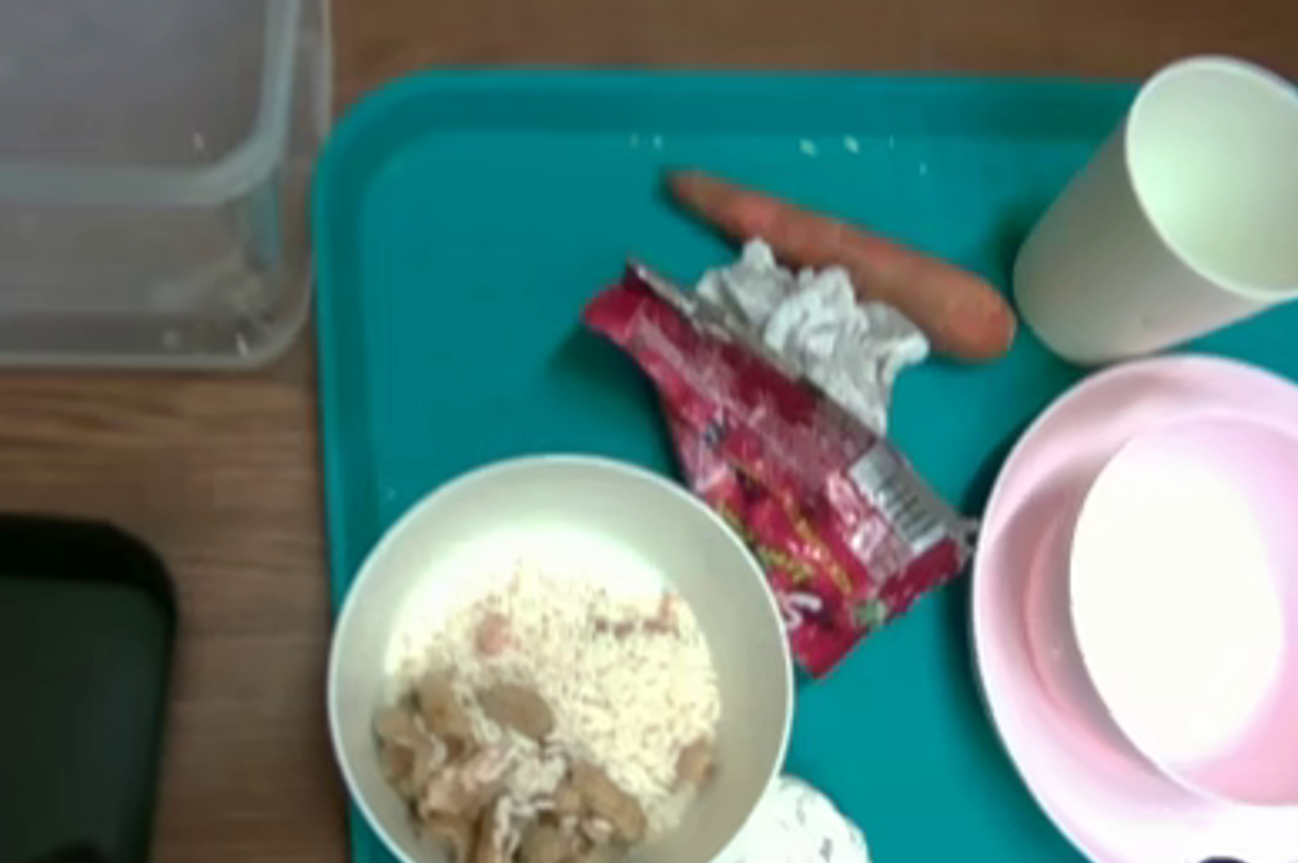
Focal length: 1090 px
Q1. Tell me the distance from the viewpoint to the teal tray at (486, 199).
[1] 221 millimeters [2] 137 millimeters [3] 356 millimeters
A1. [3] 356 millimeters

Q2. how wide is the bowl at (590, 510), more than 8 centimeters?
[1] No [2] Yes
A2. [2] Yes

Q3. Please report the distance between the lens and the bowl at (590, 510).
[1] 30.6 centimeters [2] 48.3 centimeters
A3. [1] 30.6 centimeters

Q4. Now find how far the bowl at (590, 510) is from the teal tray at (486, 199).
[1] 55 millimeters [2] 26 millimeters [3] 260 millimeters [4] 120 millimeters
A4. [4] 120 millimeters

